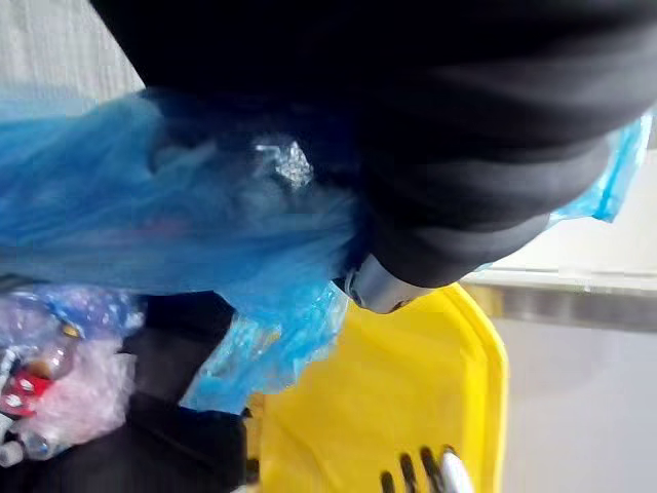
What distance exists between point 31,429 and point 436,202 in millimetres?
578

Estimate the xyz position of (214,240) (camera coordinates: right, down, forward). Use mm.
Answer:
(-45, -6, 115)

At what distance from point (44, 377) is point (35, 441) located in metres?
0.085

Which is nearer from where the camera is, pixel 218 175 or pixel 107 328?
pixel 218 175

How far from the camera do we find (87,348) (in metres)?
0.415

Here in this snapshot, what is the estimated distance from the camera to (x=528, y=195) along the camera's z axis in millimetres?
69

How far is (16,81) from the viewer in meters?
0.473

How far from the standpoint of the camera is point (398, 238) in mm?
85

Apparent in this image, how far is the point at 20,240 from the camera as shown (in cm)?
11.4

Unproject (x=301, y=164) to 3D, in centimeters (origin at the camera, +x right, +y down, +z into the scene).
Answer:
(-1.0, -2.6, 8.7)

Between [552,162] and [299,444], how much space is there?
18.47 inches

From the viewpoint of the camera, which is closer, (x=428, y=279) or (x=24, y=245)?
(x=428, y=279)

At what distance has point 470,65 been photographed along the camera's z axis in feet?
0.175

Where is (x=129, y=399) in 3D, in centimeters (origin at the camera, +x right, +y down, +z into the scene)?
(-30.5, 21.0, 46.2)

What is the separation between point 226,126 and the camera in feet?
0.280

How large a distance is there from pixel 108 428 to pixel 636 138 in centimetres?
62.8

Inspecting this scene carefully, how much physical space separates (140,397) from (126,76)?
23.47 inches

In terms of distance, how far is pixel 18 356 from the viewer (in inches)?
15.10

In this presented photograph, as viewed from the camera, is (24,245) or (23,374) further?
(23,374)

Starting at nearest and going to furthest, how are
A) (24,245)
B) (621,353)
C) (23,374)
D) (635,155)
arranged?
(24,245) → (635,155) → (621,353) → (23,374)

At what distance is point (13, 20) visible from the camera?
0.456 m

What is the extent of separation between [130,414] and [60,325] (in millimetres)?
169

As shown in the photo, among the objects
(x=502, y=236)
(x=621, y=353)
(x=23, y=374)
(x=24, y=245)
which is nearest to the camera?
(x=502, y=236)
